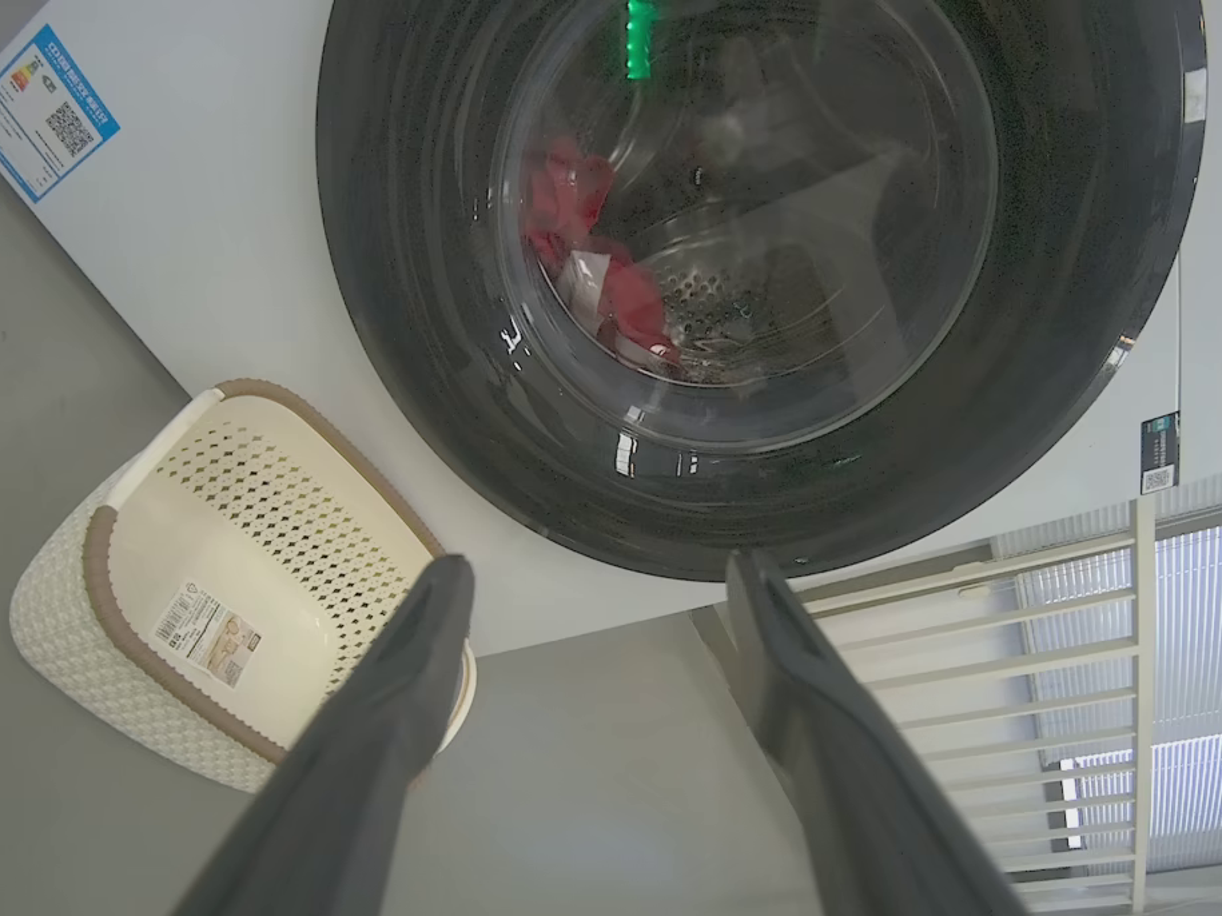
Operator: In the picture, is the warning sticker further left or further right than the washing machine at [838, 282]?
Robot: left
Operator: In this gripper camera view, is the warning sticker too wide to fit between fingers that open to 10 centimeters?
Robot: no
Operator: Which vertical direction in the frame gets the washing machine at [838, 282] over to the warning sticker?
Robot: down
